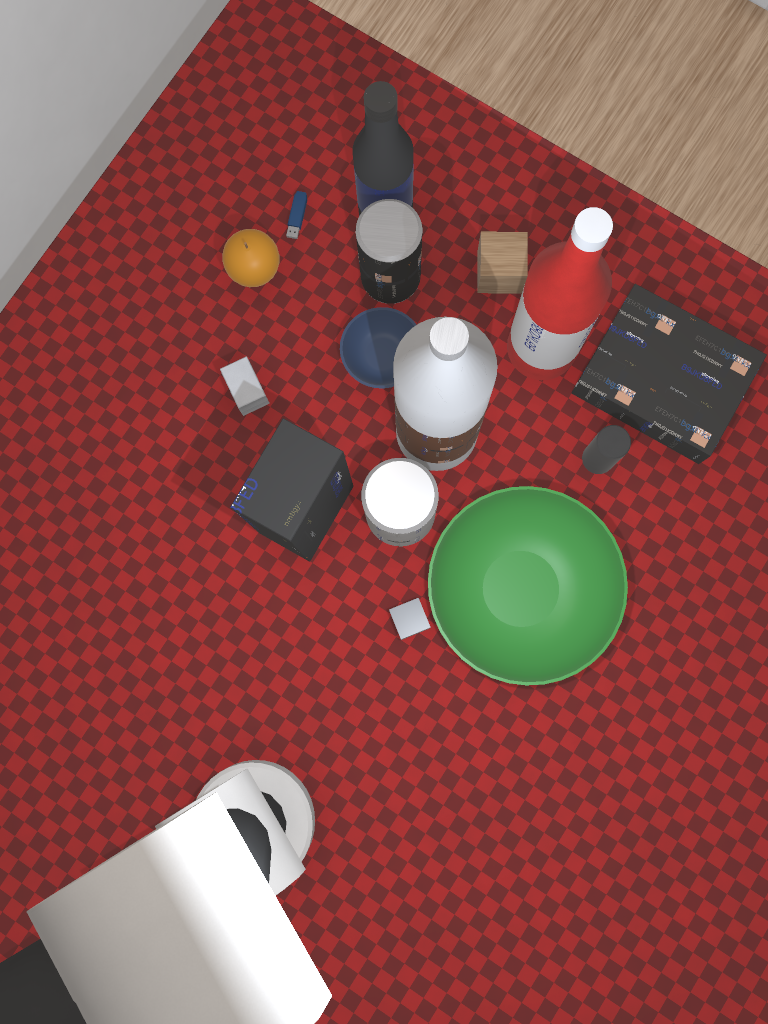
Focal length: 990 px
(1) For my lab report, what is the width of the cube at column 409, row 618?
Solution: About 32 mm
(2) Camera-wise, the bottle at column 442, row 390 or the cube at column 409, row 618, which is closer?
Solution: The bottle
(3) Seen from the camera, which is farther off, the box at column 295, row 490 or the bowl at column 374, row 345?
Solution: The bowl
